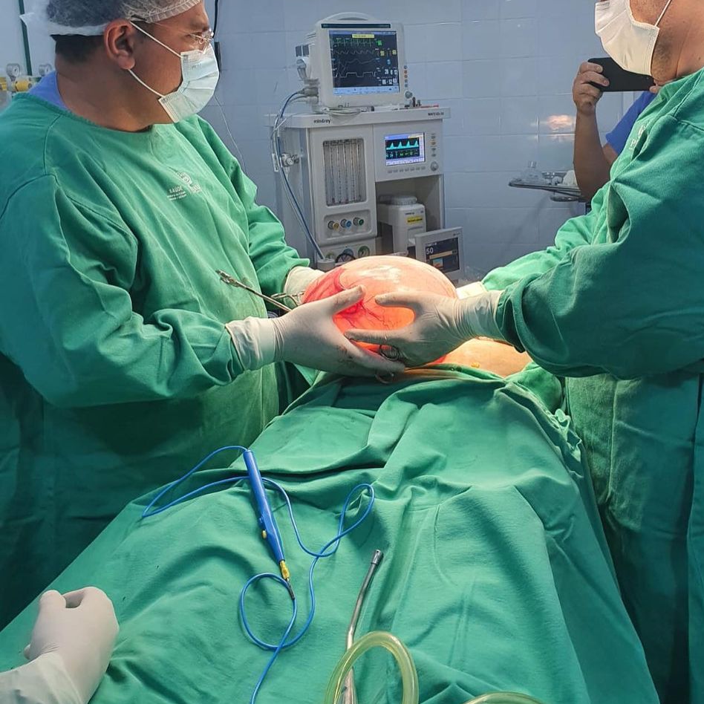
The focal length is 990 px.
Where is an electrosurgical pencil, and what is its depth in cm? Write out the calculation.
Pixel: (266, 517)
Opposite edges: (246, 449), (292, 597)
Size in pixels = √((292 − 246)² + (597 − 449)²) = 155 px
True size ≈ 16.7 cm
Depth = focal length × true size / size in pixels = 990 × 16.7 / 155 = 106.7 cm
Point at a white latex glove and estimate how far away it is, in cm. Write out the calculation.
Pixel: (308, 339)
Opposite edges: (226, 327), (402, 365)
Size in pixels = √((402 − 226)² + (365 − 327)²) = 180 px
True size ≈ 25.3 cm
Depth = focal length × true size / size in pixels = 990 × 25.3 / 180 = 139.2 cm
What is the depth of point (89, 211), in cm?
126.3
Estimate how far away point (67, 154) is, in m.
1.284
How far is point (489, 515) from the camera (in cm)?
105.0
